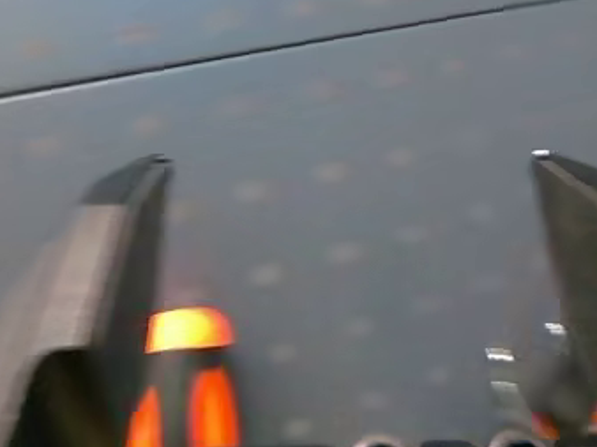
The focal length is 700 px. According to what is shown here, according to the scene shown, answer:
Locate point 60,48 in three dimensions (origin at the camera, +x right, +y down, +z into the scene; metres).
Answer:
(-0.055, -0.041, 0.160)

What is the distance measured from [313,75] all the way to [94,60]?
0.055m

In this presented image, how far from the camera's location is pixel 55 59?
16.0 centimetres

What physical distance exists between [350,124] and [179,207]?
5.0 centimetres

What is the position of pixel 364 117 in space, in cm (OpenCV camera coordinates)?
(1.8, -2.9, 18.7)

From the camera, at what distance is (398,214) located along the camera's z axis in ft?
0.642

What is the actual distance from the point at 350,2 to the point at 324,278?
74mm

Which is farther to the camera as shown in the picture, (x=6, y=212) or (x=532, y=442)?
(x=6, y=212)

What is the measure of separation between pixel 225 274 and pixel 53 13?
0.076 m

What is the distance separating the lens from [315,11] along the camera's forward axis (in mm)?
177

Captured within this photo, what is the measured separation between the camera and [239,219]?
18.1 cm

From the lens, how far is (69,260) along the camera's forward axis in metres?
0.094

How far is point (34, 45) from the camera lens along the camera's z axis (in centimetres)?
15.8

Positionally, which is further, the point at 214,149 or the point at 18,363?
the point at 214,149

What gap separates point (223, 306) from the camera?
0.601 ft

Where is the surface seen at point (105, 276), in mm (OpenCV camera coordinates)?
(-25, 7, 92)

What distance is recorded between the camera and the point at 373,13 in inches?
7.15

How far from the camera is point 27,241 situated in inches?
6.52

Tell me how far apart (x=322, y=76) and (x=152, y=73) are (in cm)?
4.4

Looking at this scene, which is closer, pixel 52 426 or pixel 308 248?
pixel 52 426

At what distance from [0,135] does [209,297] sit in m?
0.063
